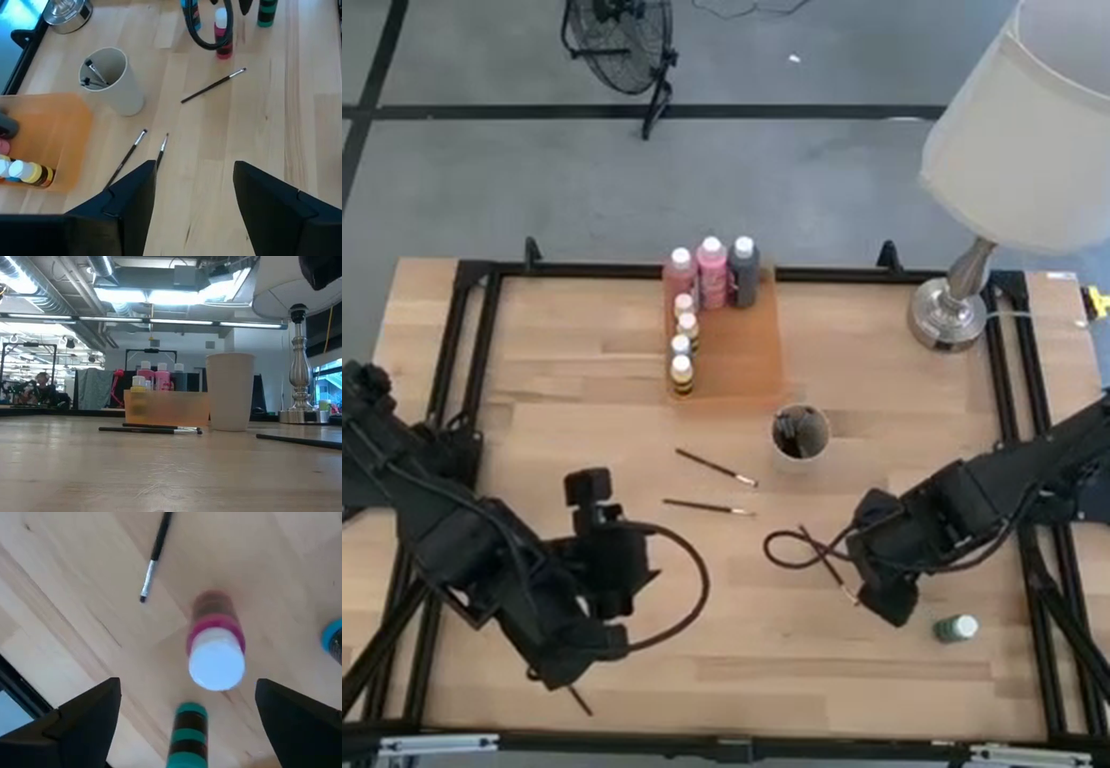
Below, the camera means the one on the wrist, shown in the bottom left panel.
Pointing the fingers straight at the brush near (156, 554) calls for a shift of 20 mm to the left and 56 mm up.
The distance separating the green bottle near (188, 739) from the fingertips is 111 mm.
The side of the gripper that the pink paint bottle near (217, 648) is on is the right.
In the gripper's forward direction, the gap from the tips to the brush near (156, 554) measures 109 mm.
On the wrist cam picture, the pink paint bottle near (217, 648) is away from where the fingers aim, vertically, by 15 mm up.
